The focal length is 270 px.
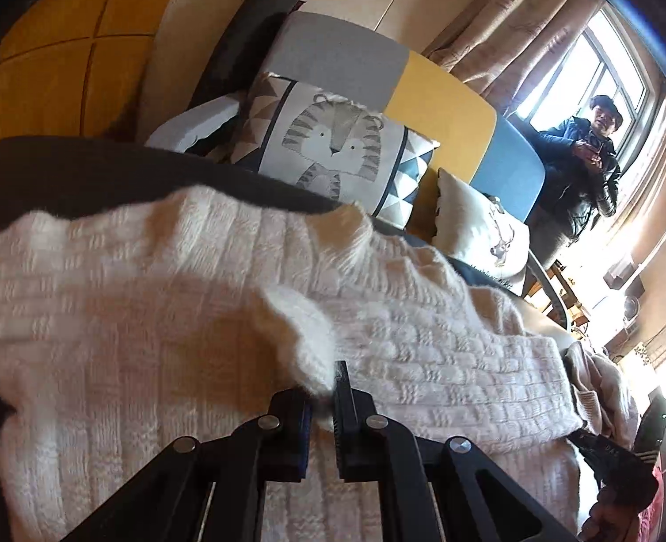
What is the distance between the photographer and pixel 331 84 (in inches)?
24.98

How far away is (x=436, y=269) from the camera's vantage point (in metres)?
0.23

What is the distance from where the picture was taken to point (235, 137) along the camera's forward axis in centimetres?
62.3

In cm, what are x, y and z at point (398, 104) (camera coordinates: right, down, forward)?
(19.8, -49.6, 67.2)

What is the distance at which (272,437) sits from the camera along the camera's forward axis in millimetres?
67

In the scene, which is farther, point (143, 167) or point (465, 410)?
point (143, 167)

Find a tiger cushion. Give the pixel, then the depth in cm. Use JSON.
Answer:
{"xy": [331, 142], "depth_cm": 60.7}

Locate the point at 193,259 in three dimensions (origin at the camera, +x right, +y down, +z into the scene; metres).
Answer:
(-0.080, -0.007, 0.140)

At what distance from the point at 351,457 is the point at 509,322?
0.883ft

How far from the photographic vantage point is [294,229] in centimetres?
19.4

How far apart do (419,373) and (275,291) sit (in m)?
0.10

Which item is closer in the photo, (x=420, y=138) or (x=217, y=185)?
(x=217, y=185)

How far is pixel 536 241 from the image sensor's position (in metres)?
1.04

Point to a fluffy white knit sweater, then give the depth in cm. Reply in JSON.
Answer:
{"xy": [159, 323], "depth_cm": 10.8}

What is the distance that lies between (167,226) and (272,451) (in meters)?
0.14

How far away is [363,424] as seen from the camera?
2.82 inches

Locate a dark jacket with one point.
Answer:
[587, 164]

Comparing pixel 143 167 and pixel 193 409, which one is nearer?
pixel 193 409

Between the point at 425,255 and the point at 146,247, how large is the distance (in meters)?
0.23

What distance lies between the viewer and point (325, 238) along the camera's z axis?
0.20 m
